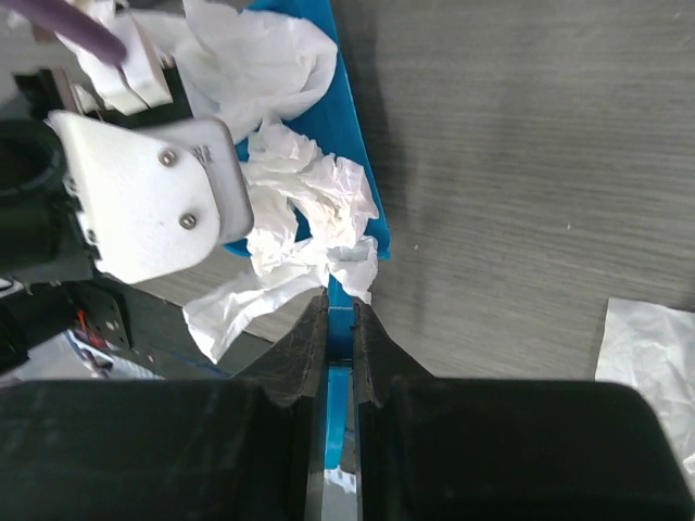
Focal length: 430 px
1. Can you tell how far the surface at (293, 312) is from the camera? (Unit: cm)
Around 30.5 cm.
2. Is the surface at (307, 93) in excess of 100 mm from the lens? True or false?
True.
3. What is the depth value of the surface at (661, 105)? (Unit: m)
Around 0.157 m.
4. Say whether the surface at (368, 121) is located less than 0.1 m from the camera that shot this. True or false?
False.
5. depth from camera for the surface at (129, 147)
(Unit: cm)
Around 12.5 cm.
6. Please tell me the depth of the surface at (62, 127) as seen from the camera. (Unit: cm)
Around 13.4 cm.
